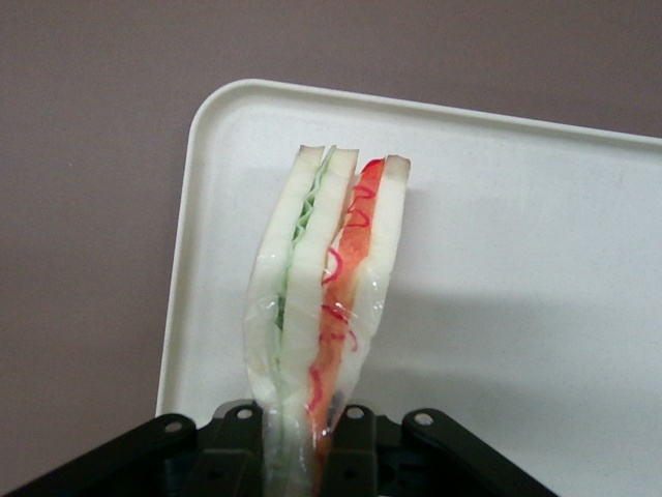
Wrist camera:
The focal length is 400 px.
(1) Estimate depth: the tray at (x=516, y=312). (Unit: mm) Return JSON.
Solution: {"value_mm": 221}
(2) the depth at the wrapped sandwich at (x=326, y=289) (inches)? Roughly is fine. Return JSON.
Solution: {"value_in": 5}
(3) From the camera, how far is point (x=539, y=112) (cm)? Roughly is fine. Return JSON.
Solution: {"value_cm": 22}
